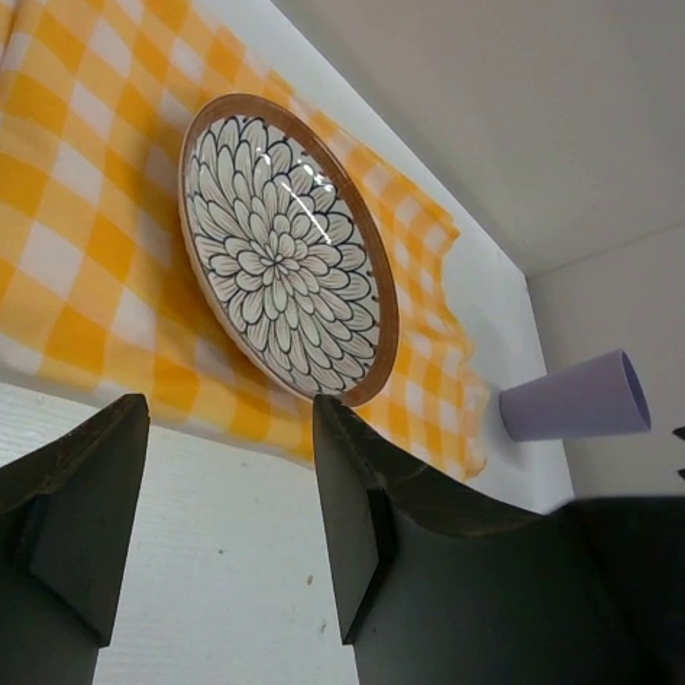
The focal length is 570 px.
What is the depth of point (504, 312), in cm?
75.5
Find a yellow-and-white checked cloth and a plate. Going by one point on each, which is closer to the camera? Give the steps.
Yellow-and-white checked cloth: pixel (61, 278), depth ≈ 23.8 cm
Plate: pixel (283, 244), depth ≈ 38.2 cm
Comparison: 23.8 < 38.2
Closer to the camera: yellow-and-white checked cloth
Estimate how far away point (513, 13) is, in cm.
53.8
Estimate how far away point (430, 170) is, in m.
0.732
